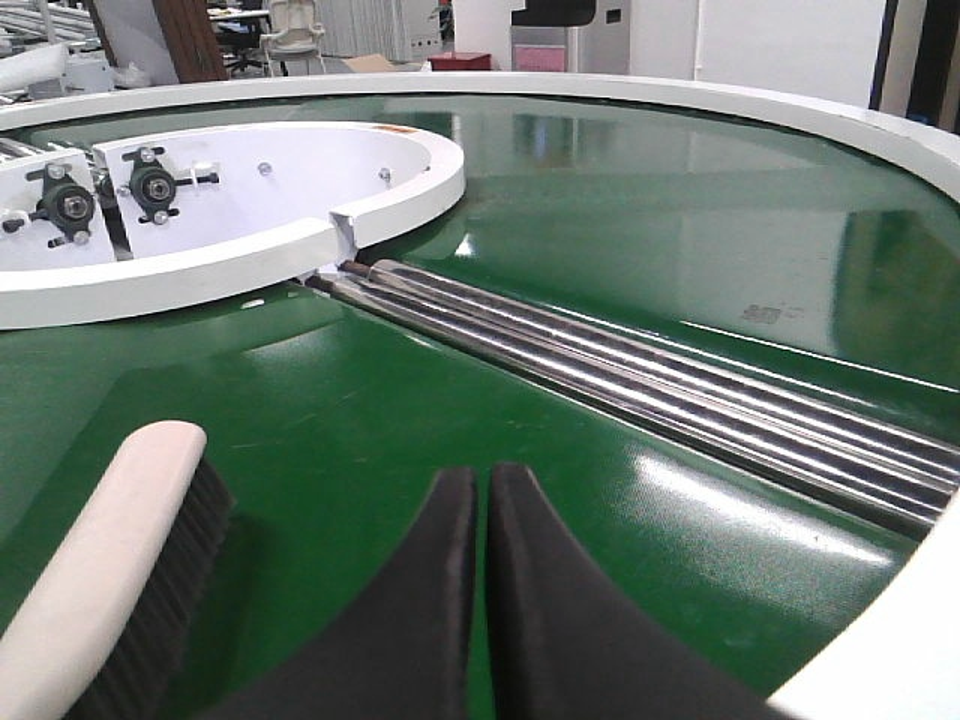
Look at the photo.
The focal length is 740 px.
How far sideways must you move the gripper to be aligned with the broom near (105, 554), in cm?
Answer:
13 cm left.
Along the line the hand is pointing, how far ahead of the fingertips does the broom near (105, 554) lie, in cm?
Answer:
~12 cm.
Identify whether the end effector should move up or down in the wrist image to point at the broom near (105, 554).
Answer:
Down.
